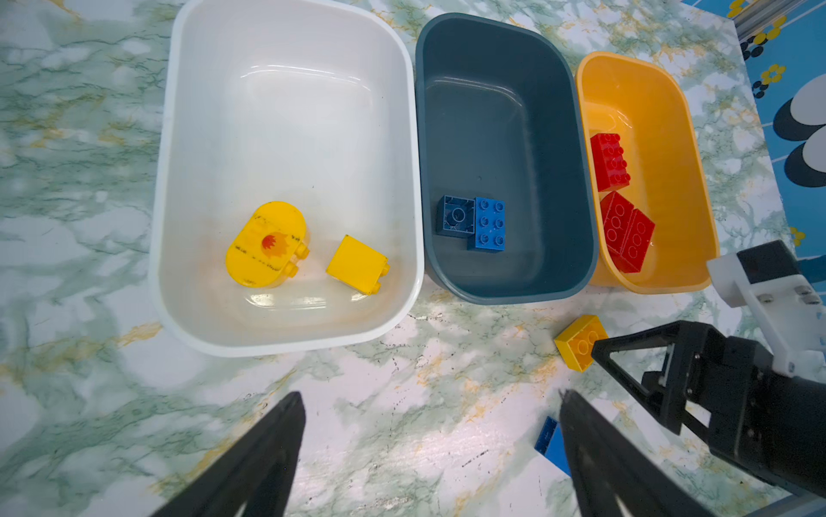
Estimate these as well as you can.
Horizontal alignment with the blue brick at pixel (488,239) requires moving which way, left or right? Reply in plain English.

The blue brick at pixel (488,239) lies to the gripper's right.

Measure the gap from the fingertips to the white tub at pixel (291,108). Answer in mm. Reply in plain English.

The separation between the fingertips and the white tub at pixel (291,108) measures 270 millimeters.

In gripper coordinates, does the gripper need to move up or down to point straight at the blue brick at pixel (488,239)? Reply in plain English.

In the gripper's own frame, the vertical direction toward the blue brick at pixel (488,239) is down.

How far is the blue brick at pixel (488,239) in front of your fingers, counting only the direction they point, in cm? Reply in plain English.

To be level with the blue brick at pixel (488,239), the gripper must still advance 18.8 centimeters.

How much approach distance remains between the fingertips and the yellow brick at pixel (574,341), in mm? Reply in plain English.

The yellow brick at pixel (574,341) lies ahead of the gripper tips, along the gripper axis, by 154 millimeters.

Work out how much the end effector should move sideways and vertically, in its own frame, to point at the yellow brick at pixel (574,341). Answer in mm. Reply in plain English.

Aligning the claw with the yellow brick at pixel (574,341) in the end effector's frame takes 148 millimeters to the right and 128 millimeters down.

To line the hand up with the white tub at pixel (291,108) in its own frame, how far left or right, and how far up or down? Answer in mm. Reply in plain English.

The in-plane displacement from the gripper axis to the white tub at pixel (291,108) amounts to 125 millimeters to the left and 70 millimeters up.

